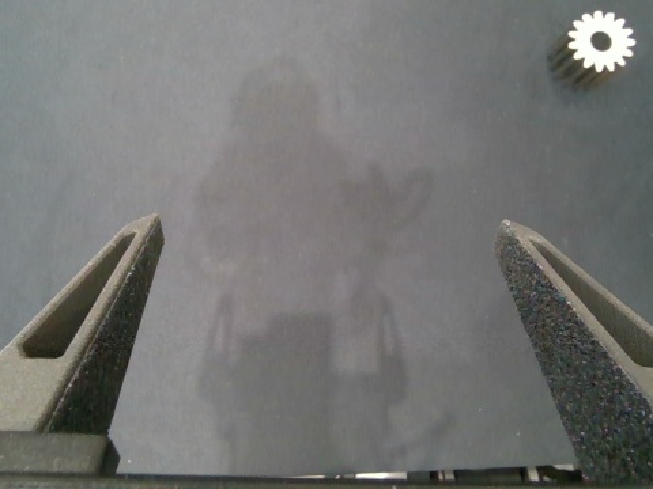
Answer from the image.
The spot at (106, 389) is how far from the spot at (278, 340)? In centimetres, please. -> 20.5 centimetres
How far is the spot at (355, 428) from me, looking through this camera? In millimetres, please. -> 281 millimetres
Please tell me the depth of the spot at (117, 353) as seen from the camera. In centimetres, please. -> 9.0 centimetres
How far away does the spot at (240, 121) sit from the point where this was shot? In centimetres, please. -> 30.2 centimetres
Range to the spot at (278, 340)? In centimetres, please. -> 28.5 centimetres
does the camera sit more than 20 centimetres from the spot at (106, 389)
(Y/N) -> N
